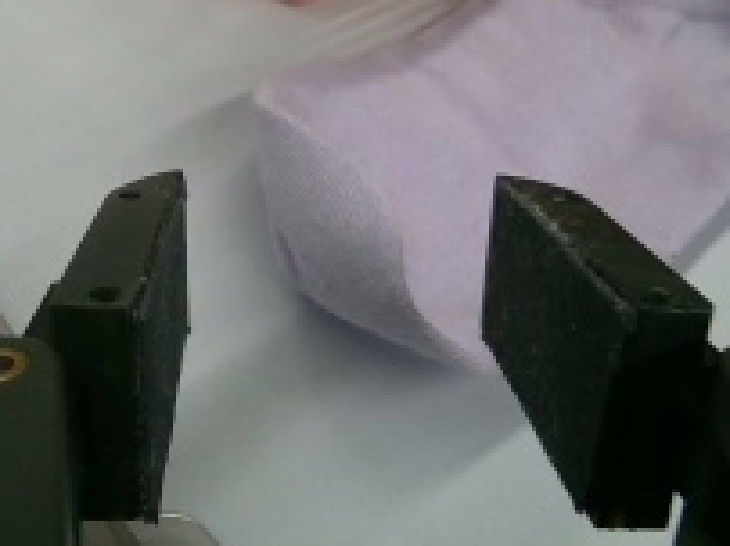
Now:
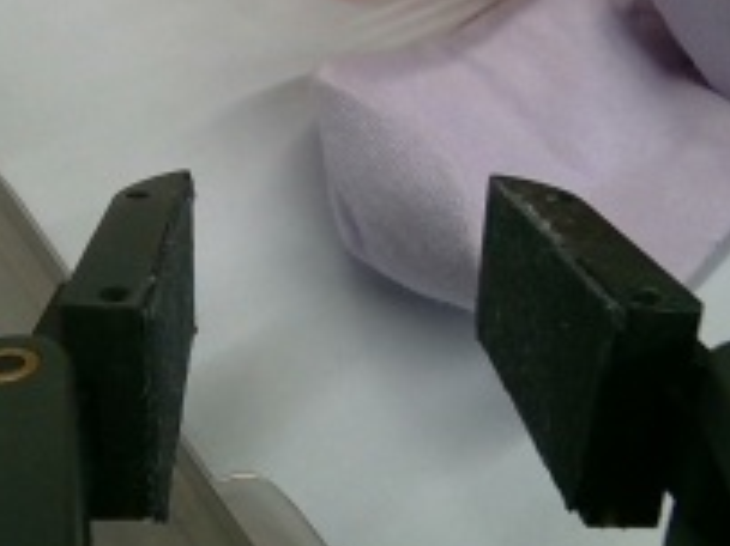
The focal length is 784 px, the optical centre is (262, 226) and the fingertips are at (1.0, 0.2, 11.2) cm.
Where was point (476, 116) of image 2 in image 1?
[431, 126]
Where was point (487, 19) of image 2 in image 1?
[443, 25]
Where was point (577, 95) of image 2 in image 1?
[537, 99]
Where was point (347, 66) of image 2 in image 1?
[294, 79]
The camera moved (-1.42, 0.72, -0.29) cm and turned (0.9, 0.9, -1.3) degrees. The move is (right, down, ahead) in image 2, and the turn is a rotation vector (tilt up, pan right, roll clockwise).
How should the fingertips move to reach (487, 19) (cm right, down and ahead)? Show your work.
In image 1: (443, 25)
Lens distortion: small
With the camera's turn undone = (443, 25) rotated by (-0.9, -0.9, 1.3) degrees = (434, 43)
Parallax in x = 434 - 487 = -53 px
Pixels from centre = 434 - 262 = 172 px
Depth = (focal length * move right - pixels from centre * move ahead) / parallax = (784 * (-1.42) - 172 * (-0.29)) / (-53) = (-1113.28 - (-49.88)) / (-53) = -1063.4 / (-53) = 20.1 cm
Right of the camera = (x - centre x) * depth / focal length = (487 - 262) * 20.1 / 784 = 5.8 cm
Down from the camera = (y - centre y) * depth / focal length = (19 - 226) * 20.1 / 784 = -5.3 cm
Offset = (right, down, depth) - fingertips = (5.8, -5.3, 20.1) - (1.0, 0.2, 11.2) = (4.8, -5.5, 8.9) cm
If I closed now, would that point be between the fingertips? no
